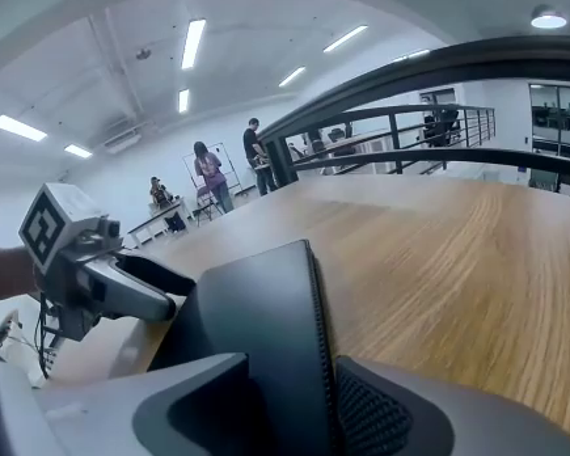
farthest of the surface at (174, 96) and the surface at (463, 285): The surface at (174, 96)
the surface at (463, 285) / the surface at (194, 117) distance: 6.56 metres
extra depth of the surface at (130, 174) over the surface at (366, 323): 4.56 metres
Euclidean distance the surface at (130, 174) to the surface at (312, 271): 6.39 metres
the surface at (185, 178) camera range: 5.35 metres
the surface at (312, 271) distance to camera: 0.15 metres
